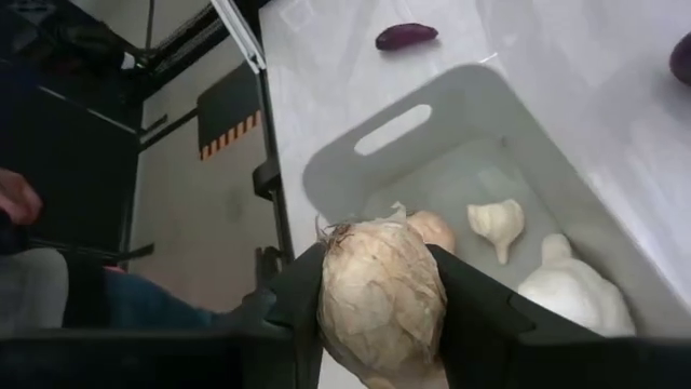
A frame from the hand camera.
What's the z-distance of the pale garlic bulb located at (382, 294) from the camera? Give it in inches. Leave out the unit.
3.2

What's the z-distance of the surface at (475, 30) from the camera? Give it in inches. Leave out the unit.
12.3

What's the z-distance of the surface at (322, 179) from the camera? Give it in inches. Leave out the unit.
9.6

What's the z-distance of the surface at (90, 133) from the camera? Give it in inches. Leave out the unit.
80.2

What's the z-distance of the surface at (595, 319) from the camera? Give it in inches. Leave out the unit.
6.4

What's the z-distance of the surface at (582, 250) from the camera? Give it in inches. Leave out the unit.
8.2

